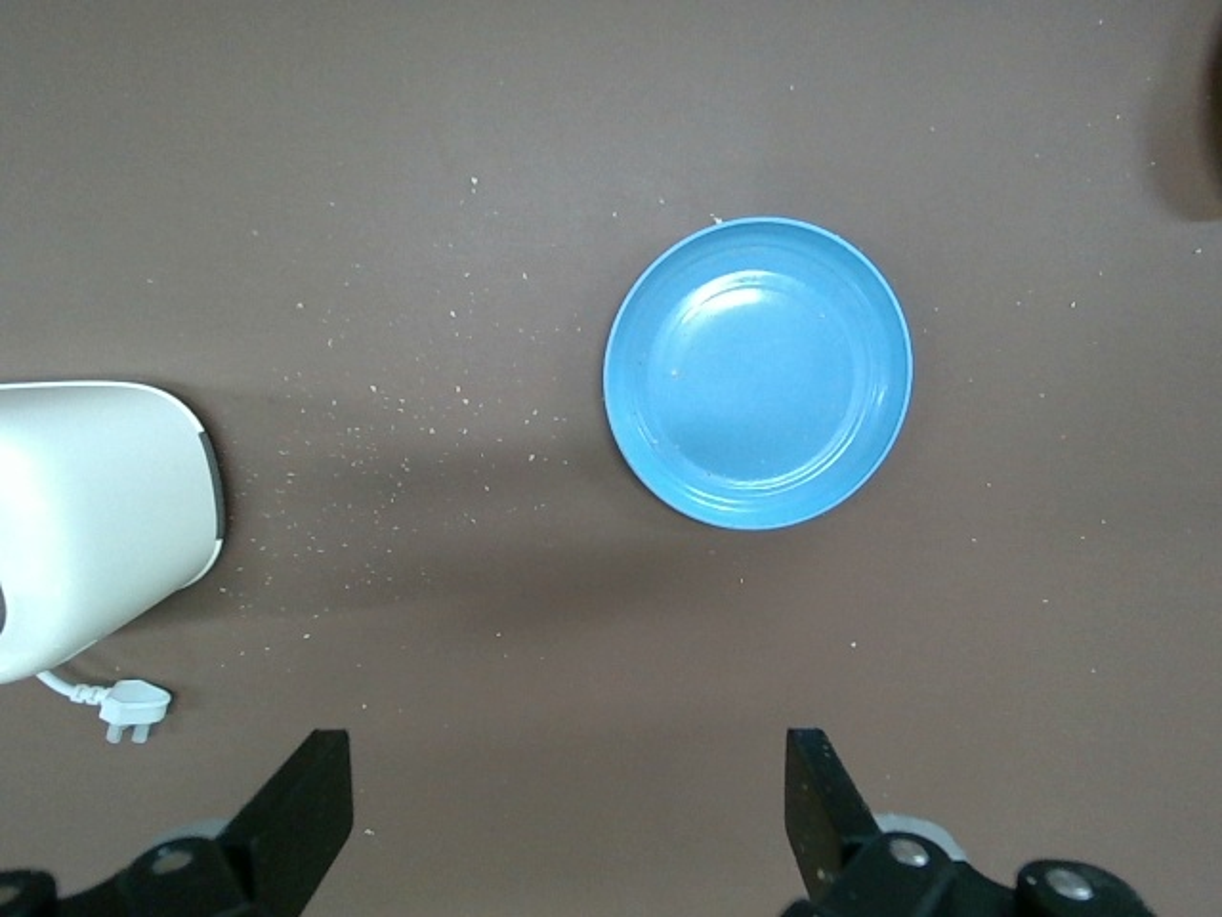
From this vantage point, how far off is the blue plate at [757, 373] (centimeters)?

Approximately 48.8 centimeters.

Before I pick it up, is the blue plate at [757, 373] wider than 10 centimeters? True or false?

True.

